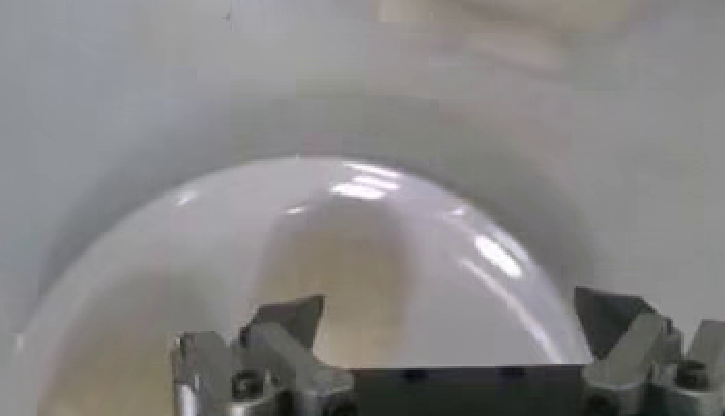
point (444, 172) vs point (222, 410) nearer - point (222, 410)
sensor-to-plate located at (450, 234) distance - 0.37 m
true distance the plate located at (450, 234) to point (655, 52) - 0.18 m
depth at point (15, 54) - 0.39 m
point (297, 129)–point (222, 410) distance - 0.25 m
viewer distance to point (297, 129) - 0.39 m
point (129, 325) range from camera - 0.37 m
